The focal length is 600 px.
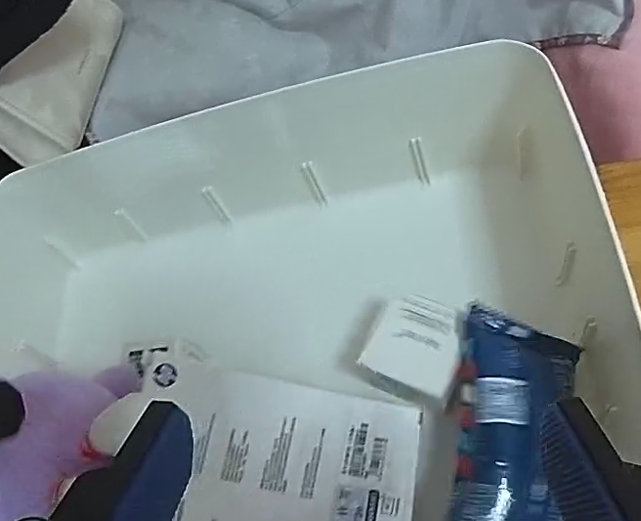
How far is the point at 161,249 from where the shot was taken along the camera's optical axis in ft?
1.166

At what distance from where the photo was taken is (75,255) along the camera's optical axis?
365mm

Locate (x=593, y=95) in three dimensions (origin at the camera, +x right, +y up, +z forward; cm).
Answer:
(22.5, 13.7, 45.4)

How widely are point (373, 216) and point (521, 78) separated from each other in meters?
0.108

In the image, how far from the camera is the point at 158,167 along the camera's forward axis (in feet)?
1.020

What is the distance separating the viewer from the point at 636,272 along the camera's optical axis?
0.267 metres

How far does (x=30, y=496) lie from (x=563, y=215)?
9.67 inches

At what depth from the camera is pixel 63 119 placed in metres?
0.517

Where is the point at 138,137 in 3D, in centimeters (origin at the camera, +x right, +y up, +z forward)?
(-9.3, 6.2, 29.3)

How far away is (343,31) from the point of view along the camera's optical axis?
502 millimetres

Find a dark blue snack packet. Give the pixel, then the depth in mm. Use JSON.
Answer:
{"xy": [501, 457], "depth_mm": 209}

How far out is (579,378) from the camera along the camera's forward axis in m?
0.230

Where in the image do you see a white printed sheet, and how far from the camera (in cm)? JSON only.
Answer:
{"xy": [303, 471], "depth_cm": 22.4}

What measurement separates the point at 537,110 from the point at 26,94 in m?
0.455

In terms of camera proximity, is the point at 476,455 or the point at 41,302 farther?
the point at 41,302

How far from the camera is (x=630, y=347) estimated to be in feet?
0.588

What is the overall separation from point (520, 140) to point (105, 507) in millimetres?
260

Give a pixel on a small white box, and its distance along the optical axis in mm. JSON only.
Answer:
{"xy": [408, 348], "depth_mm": 265}
